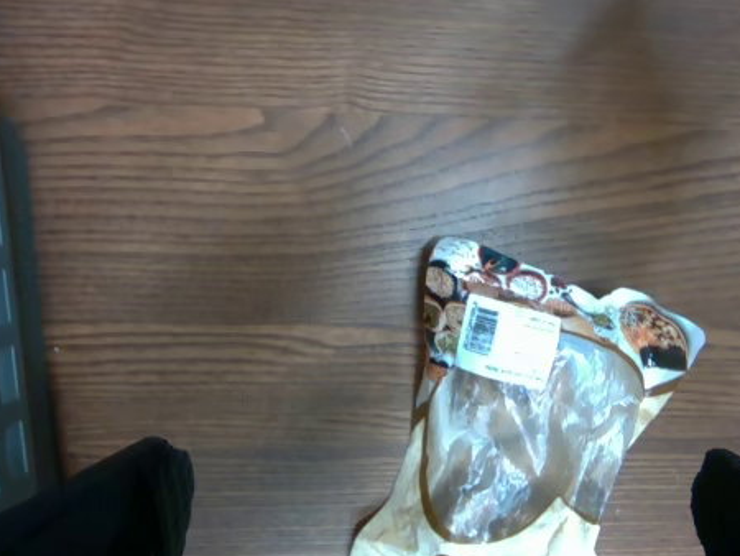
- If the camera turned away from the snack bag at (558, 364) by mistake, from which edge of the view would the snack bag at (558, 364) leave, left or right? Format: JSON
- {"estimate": "right"}
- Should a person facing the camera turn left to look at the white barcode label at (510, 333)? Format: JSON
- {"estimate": "yes"}
